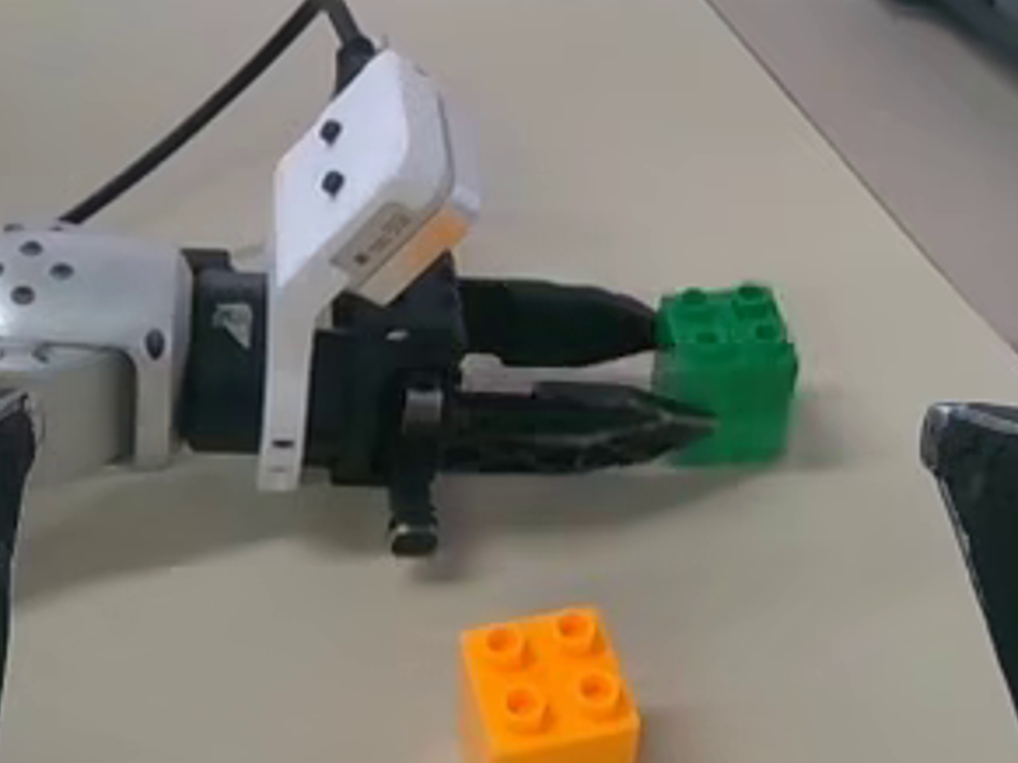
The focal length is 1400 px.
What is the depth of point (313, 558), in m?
0.357
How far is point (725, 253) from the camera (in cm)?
45.1
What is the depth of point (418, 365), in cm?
32.8
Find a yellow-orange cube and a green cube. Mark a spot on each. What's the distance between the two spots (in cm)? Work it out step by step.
Yellow-orange cube: at (554, 726), depth ≈ 27.7 cm
Green cube: at (725, 358), depth ≈ 35.8 cm
Difference in the image plane ≈ 8.8 cm
Depth difference = 35.8 − 27.7 = 8.1 cm
Distance = √(difference in the image plane² + depth difference²) = √(8.8² + 8.1²) = 12.0 cm
